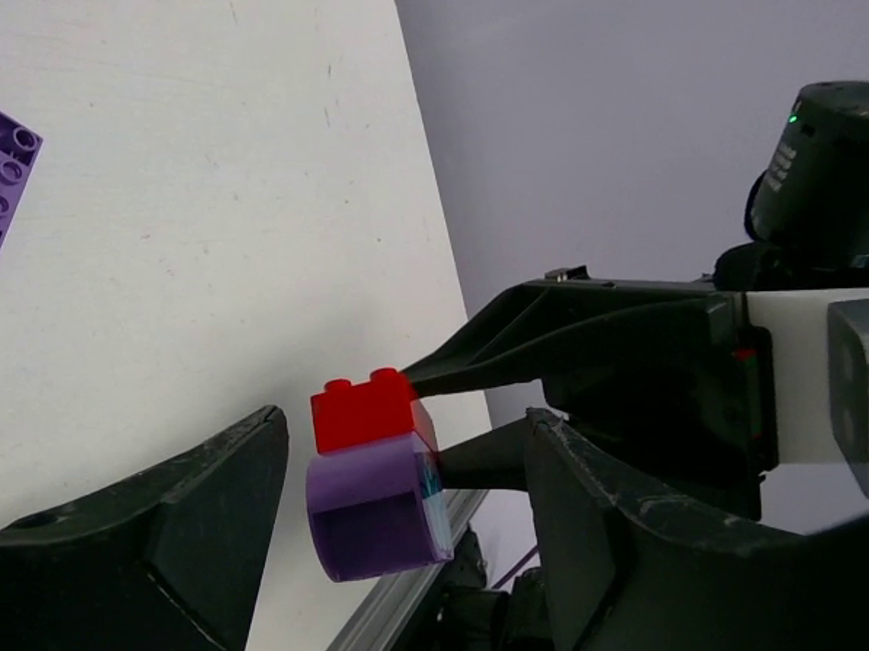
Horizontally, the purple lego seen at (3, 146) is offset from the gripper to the left.
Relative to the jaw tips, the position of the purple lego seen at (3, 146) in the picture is higher.
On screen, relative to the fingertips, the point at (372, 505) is lower.
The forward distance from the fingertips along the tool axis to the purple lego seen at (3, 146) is 5.0 in.
